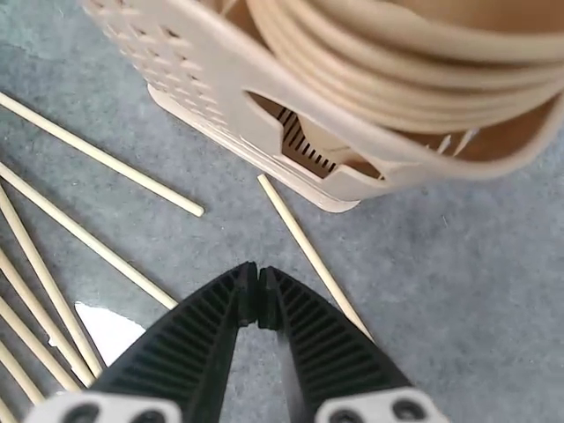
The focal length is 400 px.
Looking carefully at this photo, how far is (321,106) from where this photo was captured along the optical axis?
0.081 m

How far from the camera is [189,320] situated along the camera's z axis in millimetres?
101

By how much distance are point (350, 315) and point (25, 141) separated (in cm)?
21.4

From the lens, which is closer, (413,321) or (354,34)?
(354,34)

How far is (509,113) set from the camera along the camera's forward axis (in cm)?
7.4

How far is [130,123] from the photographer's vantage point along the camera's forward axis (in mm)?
235

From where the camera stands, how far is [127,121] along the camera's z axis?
0.235 m

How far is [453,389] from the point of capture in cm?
23.4

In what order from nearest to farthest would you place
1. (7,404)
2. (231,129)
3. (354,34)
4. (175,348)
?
(354,34) → (175,348) → (231,129) → (7,404)

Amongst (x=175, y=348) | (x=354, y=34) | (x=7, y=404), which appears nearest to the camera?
(x=354, y=34)

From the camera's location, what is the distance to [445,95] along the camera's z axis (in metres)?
0.071

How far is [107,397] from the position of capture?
0.073m

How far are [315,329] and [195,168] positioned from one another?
15.9cm

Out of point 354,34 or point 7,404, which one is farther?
point 7,404

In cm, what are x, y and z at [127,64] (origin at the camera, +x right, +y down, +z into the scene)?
(-9.7, -8.7, 23.7)

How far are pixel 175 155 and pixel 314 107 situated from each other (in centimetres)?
16.9

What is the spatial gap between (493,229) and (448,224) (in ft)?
0.091

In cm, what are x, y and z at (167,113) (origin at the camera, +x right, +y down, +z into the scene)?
(-7.3, -5.9, 23.6)

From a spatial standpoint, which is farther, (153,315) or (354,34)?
(153,315)

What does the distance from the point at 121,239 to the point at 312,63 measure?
0.191m

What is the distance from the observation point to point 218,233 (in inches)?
9.18

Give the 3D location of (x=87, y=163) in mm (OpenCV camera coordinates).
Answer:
(-118, -28, 232)

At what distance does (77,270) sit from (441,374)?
0.219m
